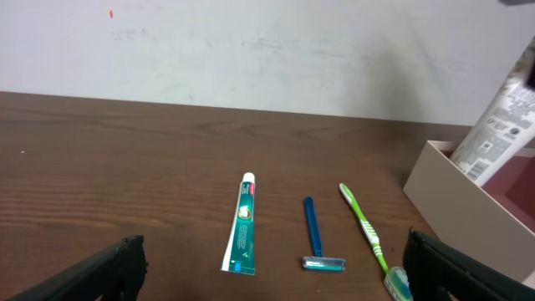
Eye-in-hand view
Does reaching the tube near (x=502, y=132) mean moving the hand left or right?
Should be right.
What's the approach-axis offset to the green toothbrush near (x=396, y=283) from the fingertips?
About 10.9 cm.
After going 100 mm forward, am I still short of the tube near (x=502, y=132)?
Yes
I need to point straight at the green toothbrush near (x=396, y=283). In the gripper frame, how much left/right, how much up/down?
It's 12.5 cm to the right and 15.9 cm down in the gripper's frame.
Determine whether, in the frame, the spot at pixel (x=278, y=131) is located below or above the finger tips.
The spot at pixel (x=278, y=131) appears above the finger tips in the frame.
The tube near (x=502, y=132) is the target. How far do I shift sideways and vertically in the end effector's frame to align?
The sideways and vertical offset from the gripper's axis to the tube near (x=502, y=132) is 26.0 cm to the right and 4.1 cm down.
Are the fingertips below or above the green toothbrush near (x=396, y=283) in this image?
In the image, the fingertips are above the green toothbrush near (x=396, y=283).
